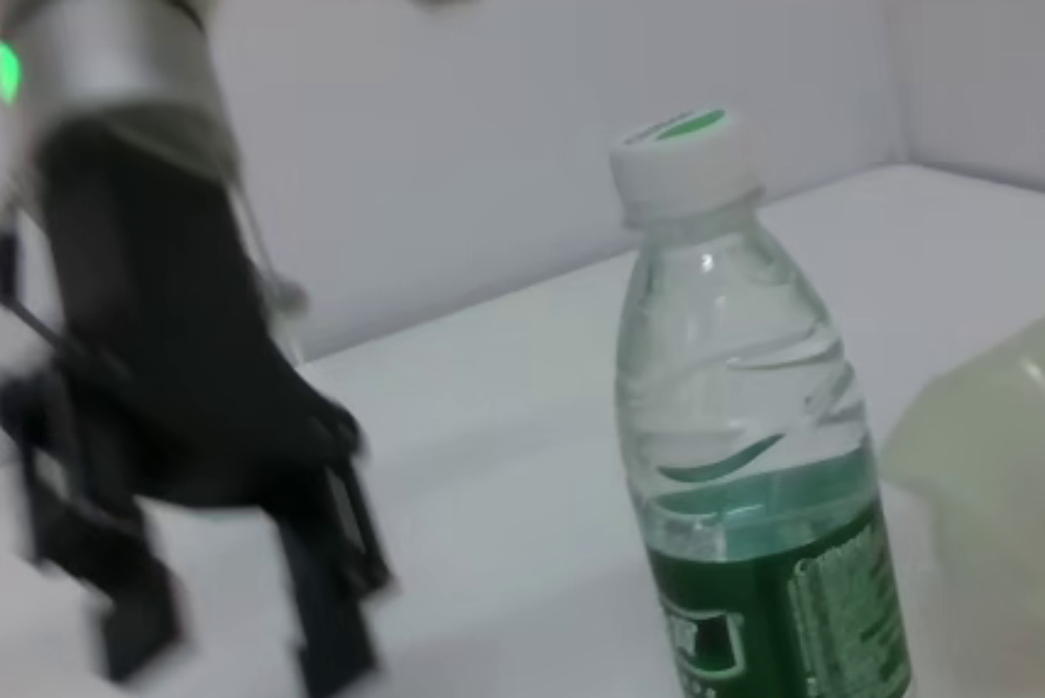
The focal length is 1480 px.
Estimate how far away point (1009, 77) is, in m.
0.824
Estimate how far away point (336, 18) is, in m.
0.843
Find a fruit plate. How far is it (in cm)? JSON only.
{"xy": [1007, 437], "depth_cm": 46.9}
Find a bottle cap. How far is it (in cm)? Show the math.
Pixel: (681, 167)
Opposite edges: (617, 185), (751, 147)
Span in pixels = √((751 - 617)² + (185 - 147)²) = 139 px
Actual span ≈ 3.0 cm
Depth = focal length × actual span / span in pixels = 1480 × 3.0 / 139 = 31.9 cm
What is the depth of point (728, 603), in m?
0.350
